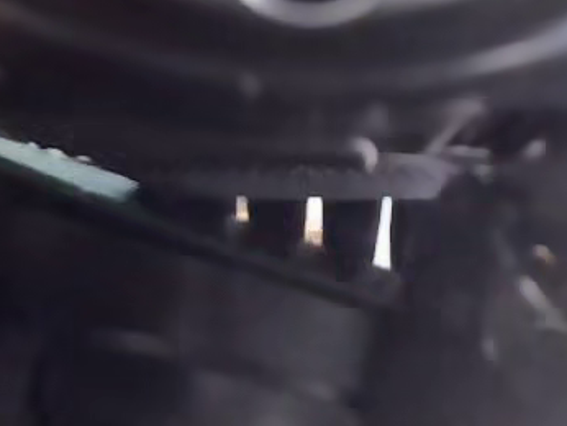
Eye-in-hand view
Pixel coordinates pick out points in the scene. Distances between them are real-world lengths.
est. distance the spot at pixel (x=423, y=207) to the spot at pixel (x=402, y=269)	2.9 centimetres.
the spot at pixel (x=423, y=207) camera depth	6.7 centimetres.
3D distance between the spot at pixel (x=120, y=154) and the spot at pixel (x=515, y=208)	4.7 centimetres.
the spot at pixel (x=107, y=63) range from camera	5.3 centimetres.
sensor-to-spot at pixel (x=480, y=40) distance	4.8 centimetres.
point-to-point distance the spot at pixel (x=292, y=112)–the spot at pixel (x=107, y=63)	1.9 centimetres.
